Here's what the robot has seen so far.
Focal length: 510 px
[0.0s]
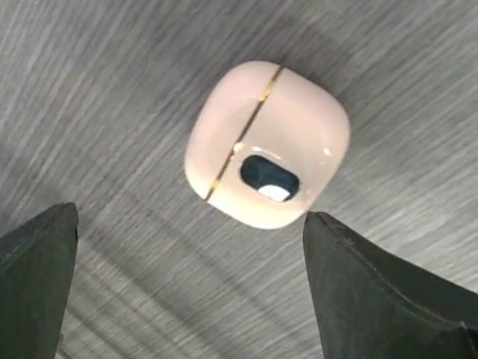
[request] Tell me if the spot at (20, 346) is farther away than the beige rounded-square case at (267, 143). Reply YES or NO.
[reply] NO
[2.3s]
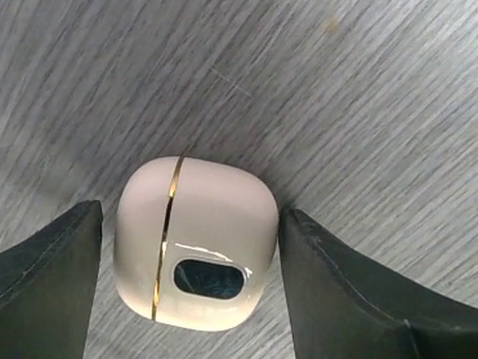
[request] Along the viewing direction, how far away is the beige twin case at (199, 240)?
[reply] Approximately 0.130 metres
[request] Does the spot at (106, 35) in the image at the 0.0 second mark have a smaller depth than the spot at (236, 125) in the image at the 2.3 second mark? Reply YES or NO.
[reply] NO
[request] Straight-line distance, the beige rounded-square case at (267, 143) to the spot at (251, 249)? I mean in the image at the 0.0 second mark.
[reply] Approximately 0.069 metres
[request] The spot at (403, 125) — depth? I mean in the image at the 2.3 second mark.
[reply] Approximately 0.136 metres
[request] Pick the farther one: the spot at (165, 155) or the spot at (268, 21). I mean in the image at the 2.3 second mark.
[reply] The spot at (165, 155)
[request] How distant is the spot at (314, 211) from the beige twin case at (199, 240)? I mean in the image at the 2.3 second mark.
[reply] Approximately 0.039 metres
